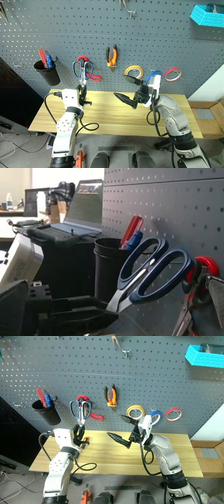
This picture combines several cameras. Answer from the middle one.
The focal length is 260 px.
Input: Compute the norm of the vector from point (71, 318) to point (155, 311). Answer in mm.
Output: About 243 mm
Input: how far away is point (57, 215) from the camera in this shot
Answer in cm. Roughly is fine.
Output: About 136 cm
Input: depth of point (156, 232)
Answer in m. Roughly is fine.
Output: About 0.46 m
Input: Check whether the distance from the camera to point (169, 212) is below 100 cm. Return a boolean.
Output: True
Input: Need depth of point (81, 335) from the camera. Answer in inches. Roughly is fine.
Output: About 10 in
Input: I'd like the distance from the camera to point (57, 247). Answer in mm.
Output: About 784 mm
